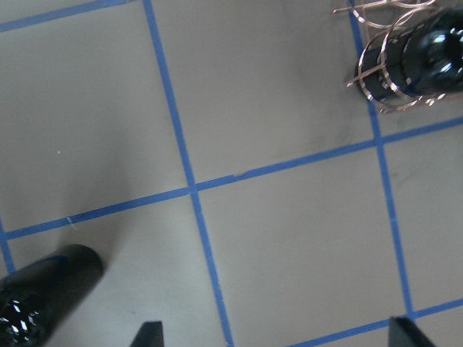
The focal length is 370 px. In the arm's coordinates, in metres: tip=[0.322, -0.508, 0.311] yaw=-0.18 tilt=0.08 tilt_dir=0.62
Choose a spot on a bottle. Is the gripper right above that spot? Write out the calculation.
Bottle: pixel (31, 300)
Where the gripper would land: (242, 229)
Error right in the picture: about -0.186 m
Error up in the picture: about -0.035 m
Picture right, in the arm's axes = (cos(yaw), sin(yaw)) = (cos(-0.18), sin(-0.18)) = (0.984, -0.179)
Picture up, in the arm's axes = (-sin(yaw), cos(yaw)) = (0.179, 0.984)
Move = error right * picture right + error up * picture up = -0.186 * (0.984, -0.179) + (-0.035) * (0.179, 0.984) = (-0.189, -0.001) m
New position = tip + move = (0.322, -0.508) + (-0.189, -0.001) = (0.133, -0.509) m
Length of the move = sqrt((-0.189)^2 + (-0.001)^2) = 0.189 m
Lined up (within 0.02 m)? 0.189 >= 0.02, so no
